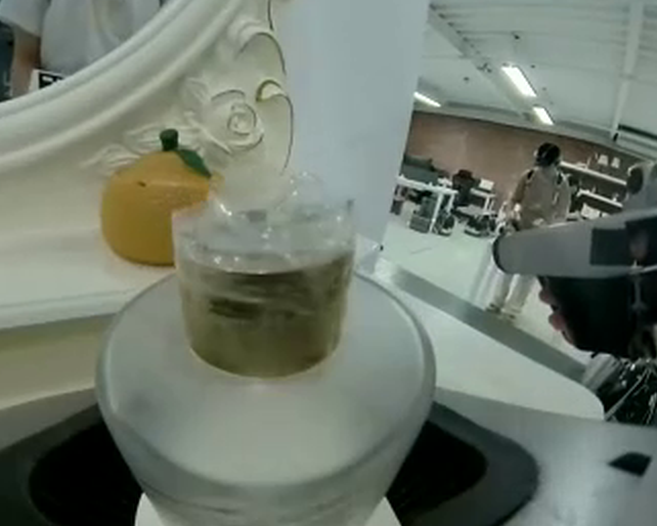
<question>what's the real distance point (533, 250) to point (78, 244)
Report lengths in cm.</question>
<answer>29.4 cm</answer>
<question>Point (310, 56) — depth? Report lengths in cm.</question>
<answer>35.3 cm</answer>
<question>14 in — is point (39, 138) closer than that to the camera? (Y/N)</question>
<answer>Y</answer>
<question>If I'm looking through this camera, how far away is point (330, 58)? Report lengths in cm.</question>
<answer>38.1 cm</answer>
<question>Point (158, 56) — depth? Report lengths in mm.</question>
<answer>184 mm</answer>
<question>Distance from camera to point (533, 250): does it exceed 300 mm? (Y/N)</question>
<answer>N</answer>
